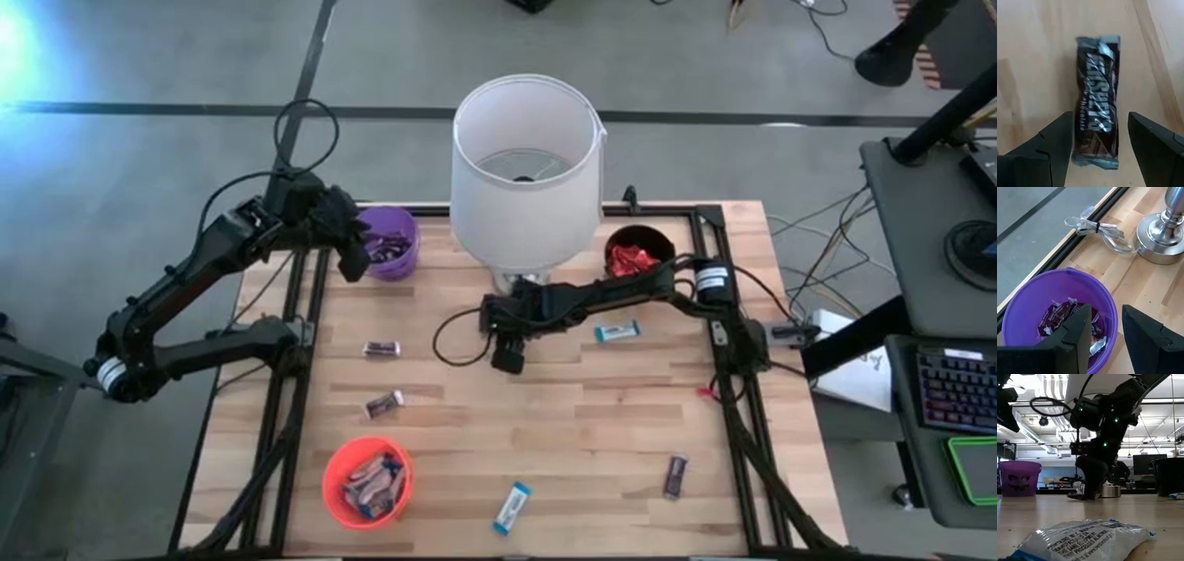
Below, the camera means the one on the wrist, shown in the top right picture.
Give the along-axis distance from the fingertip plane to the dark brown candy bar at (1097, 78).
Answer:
~5 millimetres
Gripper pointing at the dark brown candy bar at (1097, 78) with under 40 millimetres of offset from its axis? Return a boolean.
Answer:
True
